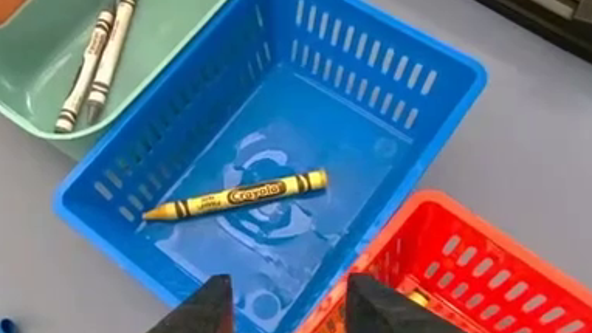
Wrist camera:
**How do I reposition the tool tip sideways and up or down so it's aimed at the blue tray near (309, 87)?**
About 25 millimetres right and 26 millimetres up.

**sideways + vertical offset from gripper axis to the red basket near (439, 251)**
The in-plane displacement from the gripper axis to the red basket near (439, 251) amounts to 68 millimetres right and 28 millimetres down.

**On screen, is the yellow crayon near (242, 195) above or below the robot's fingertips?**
The yellow crayon near (242, 195) appears above the robot's fingertips in the picture.

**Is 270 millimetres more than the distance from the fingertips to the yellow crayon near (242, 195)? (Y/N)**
Y

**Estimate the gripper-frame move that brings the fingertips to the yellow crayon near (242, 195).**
It's 11 millimetres left, 21 millimetres down and 139 millimetres forward.

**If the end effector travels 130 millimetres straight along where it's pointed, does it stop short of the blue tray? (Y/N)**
Y

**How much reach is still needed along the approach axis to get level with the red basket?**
Approx. 88 millimetres.

